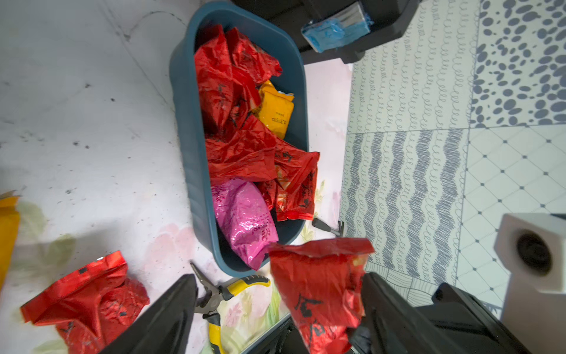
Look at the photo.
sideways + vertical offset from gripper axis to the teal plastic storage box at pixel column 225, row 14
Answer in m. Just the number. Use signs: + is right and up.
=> (-0.046, 0.125)
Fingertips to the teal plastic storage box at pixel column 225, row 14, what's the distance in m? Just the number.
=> 0.198
